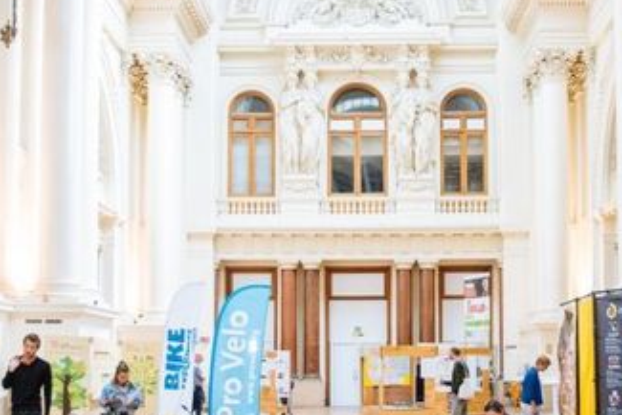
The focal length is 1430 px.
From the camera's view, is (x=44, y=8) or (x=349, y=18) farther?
(x=349, y=18)

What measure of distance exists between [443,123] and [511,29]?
10.4 ft

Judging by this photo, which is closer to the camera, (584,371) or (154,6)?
(584,371)

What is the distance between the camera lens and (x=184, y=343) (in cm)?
1581

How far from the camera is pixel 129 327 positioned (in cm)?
3152

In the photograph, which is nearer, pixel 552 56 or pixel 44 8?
pixel 44 8

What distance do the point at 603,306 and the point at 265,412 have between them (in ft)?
46.6

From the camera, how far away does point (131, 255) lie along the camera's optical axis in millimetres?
33720

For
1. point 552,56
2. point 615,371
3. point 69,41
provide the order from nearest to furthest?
point 615,371 → point 69,41 → point 552,56

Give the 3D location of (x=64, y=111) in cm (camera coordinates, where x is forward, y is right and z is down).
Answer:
(2287, -394, -153)

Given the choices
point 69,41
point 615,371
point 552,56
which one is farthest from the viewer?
point 552,56

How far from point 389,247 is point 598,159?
771 centimetres

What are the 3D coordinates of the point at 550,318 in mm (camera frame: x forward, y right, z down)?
(32744, 5462, 2532)

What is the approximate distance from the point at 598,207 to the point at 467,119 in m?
7.55

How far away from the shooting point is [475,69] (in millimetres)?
38157

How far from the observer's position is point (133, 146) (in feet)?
112

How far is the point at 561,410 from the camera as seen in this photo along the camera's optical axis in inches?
693

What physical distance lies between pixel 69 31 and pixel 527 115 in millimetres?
16832

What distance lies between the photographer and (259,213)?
3771 cm

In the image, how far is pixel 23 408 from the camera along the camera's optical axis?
14.2 meters

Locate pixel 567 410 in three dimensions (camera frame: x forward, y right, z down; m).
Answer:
(17.00, 3.03, 2.40)

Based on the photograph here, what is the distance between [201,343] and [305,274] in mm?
10591

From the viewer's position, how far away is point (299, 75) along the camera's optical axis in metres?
38.0
